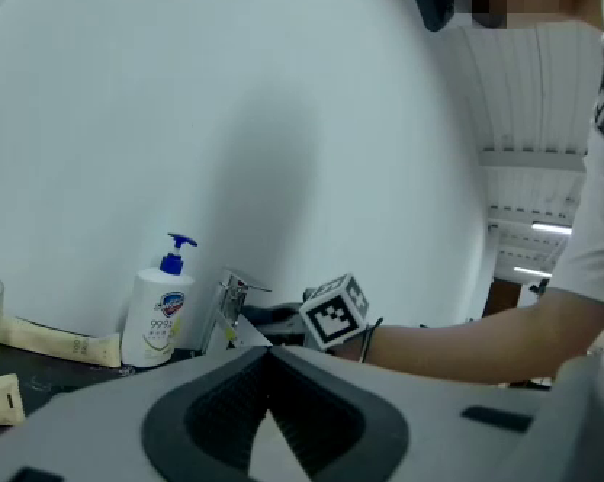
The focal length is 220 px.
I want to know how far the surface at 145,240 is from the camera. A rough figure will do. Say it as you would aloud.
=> twenty-nine centimetres
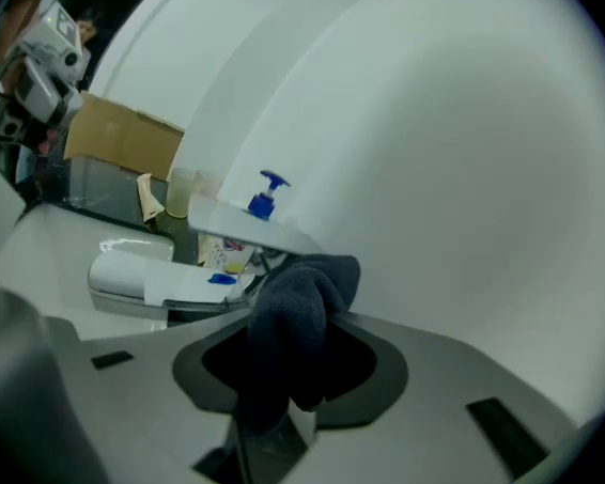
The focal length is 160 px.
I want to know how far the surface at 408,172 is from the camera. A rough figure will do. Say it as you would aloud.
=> thirteen centimetres
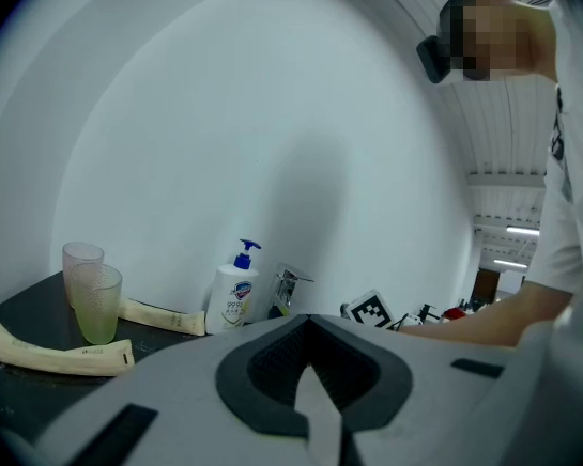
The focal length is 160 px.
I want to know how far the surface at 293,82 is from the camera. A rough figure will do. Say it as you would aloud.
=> thirty-seven centimetres
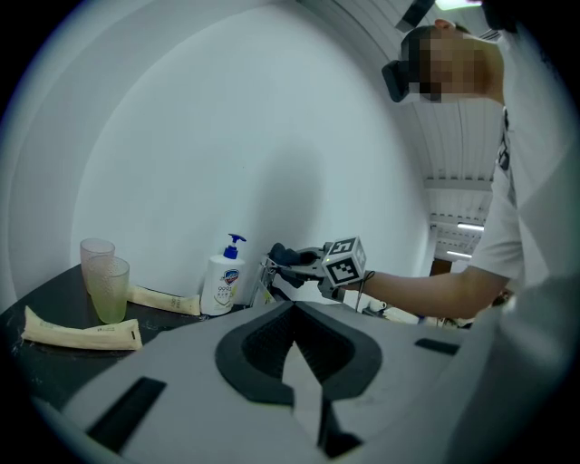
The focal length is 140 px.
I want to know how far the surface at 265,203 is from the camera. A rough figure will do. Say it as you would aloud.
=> thirty-nine centimetres
